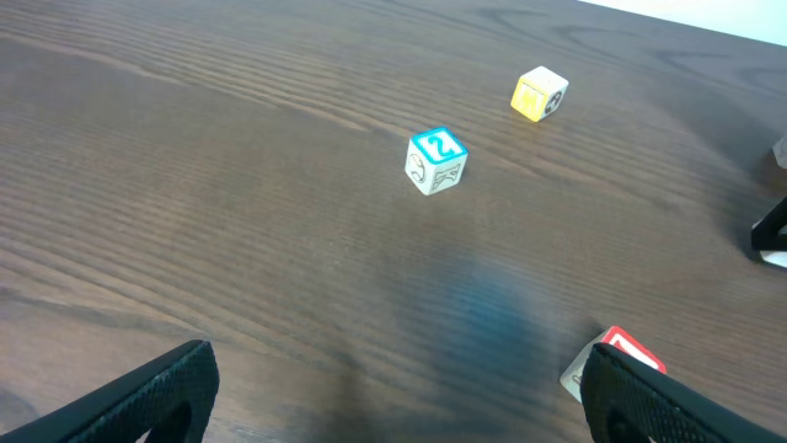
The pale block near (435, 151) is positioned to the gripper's right.
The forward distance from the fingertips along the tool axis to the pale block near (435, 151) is 18 centimetres.
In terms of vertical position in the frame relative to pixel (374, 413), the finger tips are further up.
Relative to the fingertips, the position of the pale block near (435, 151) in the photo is higher.
